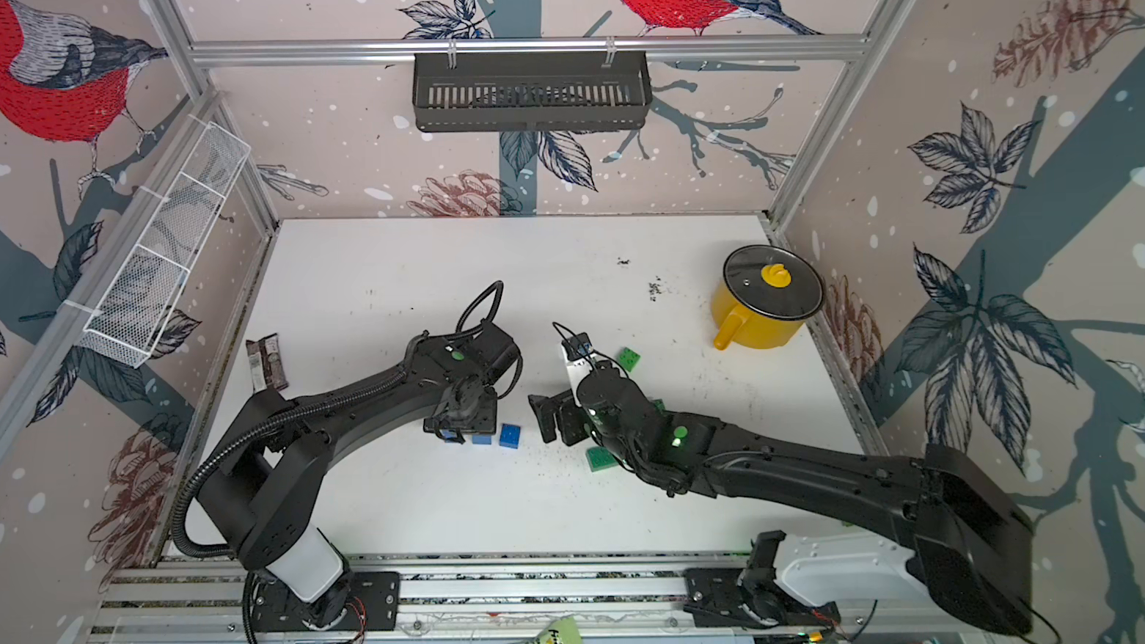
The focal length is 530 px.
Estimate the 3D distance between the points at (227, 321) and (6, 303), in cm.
49.4
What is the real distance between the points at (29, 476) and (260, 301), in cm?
48.7
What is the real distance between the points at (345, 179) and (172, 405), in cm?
55.5
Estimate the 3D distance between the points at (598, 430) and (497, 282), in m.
0.26
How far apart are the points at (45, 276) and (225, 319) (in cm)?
44.4
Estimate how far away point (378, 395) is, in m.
0.54
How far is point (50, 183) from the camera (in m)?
0.69
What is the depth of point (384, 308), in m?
1.07
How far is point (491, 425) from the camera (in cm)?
77.6
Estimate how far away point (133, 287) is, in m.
0.82
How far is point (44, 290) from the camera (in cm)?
69.3
